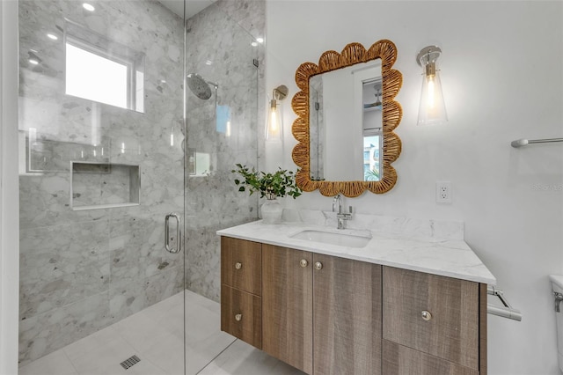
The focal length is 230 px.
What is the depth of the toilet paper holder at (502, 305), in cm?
85.0
